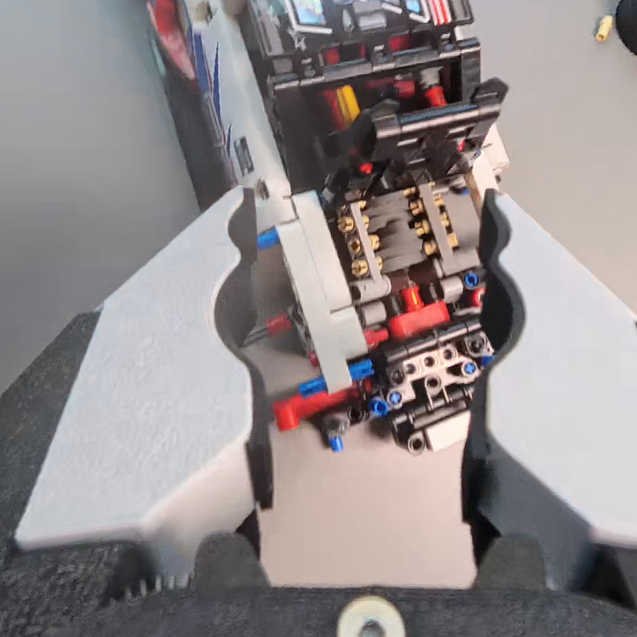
Which is closer to the camera if you compare point (x=576, y=624) and point (x=527, y=411)?
Answer: point (x=576, y=624)
distance from camera to point (x=404, y=592)?
Answer: approx. 5.6 cm
Tell me if point (x=41, y=302) is farther away than point (x=113, y=298).
Answer: yes
Depth to point (x=288, y=388), please.
Answer: approx. 22.1 cm
Measure point (x=113, y=298) to point (x=288, y=388), straight line.
Answer: approx. 12.8 cm
What distance is there between point (x=576, y=624) and point (x=404, y=592)?
Answer: approx. 1.6 cm
